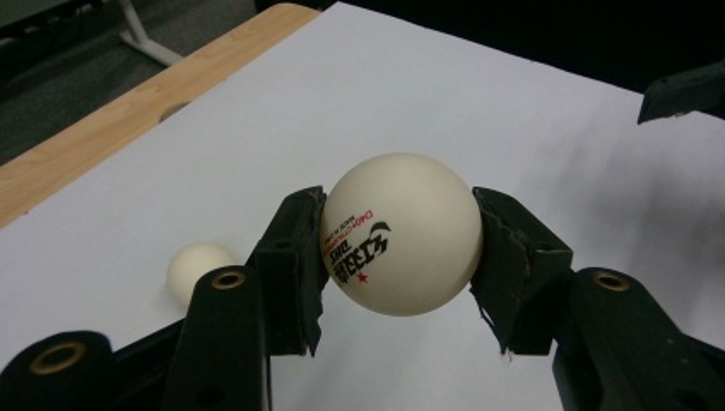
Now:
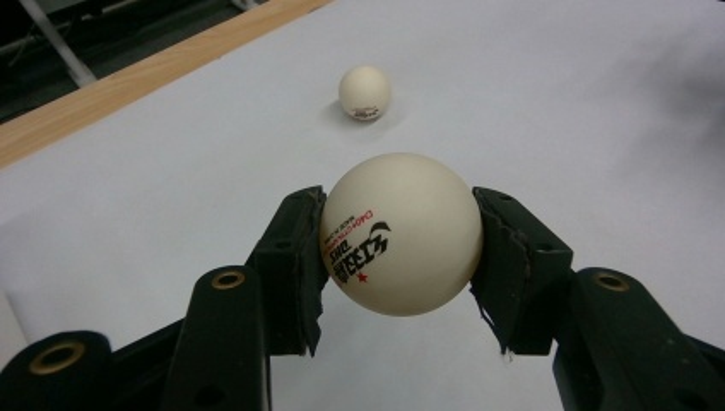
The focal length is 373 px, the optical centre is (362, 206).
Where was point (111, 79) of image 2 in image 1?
out of view
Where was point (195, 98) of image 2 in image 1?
out of view
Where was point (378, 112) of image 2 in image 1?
hidden
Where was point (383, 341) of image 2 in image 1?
out of view
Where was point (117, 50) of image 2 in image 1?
out of view
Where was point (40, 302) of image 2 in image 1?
out of view
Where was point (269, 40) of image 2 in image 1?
[100, 174]
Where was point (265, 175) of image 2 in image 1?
out of view
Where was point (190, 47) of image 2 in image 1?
[1, 181]
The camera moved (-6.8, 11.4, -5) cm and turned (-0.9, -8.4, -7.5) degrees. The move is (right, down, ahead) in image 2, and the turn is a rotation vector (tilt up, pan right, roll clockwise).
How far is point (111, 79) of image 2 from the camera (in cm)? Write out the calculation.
Match in image 1: out of view, so can't triangulate
Depth ≈ 38.4 cm
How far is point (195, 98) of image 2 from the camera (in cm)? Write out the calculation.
Match in image 1: out of view, so can't triangulate
Depth ≈ 32.4 cm
